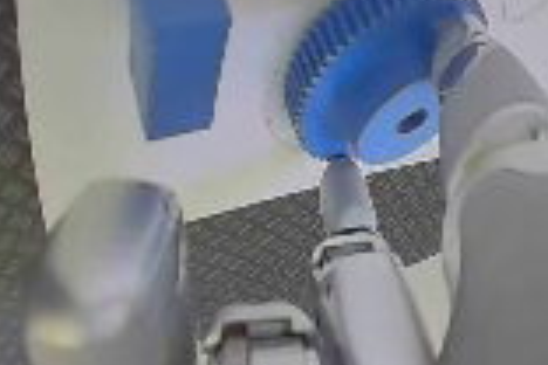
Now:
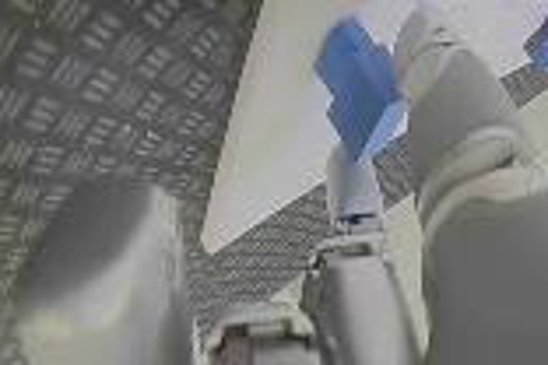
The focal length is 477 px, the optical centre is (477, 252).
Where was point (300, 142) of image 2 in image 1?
hidden
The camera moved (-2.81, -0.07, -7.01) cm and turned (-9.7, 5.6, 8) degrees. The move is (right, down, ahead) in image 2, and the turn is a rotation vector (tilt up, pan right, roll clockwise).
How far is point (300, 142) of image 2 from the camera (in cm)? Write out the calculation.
Match in image 1: hidden, so can't triangulate
Depth ≈ 16.3 cm
